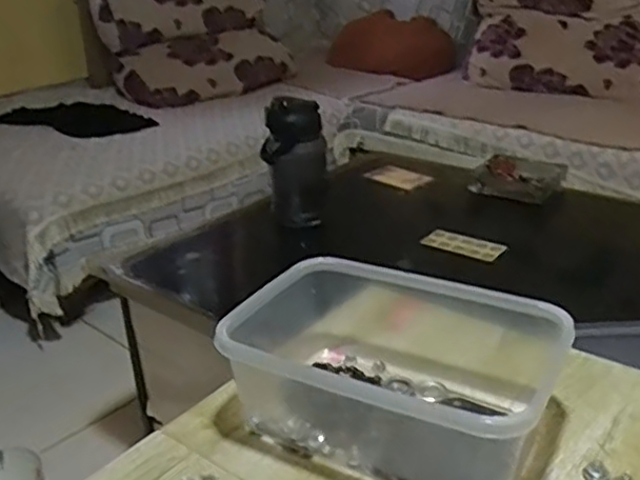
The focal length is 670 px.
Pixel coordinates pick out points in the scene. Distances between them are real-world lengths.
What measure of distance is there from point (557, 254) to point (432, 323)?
1720mm

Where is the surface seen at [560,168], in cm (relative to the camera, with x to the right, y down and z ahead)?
(44.3, -13.1, 122.1)

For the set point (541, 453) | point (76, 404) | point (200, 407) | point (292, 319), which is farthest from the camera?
point (76, 404)

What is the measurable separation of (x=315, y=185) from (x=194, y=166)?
57.2 cm

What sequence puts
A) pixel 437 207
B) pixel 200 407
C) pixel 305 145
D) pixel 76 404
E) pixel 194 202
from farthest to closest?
pixel 194 202, pixel 76 404, pixel 437 207, pixel 305 145, pixel 200 407

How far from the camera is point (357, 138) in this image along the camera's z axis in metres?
2.00

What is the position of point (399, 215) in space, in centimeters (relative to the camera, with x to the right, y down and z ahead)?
(13.9, -4.3, 116.6)

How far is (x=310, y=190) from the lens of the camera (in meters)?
1.09

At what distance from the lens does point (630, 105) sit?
1.87 m

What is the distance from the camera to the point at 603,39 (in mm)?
1972

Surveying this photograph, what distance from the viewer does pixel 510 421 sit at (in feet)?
1.37

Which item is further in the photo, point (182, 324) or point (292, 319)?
point (182, 324)

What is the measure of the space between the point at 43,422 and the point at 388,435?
1.20 m

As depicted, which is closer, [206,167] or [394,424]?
[394,424]

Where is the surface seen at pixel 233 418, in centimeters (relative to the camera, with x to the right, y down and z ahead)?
(-7.1, 14.5, 54.7)

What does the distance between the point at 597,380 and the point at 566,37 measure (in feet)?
5.53

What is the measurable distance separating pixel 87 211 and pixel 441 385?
1043 mm

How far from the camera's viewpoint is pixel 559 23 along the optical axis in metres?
2.02

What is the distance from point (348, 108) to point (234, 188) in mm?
511

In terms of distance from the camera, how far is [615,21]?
1974mm

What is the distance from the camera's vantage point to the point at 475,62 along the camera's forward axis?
2108 mm

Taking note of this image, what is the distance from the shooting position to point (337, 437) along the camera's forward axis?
0.52m

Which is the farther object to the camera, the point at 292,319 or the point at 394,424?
the point at 292,319
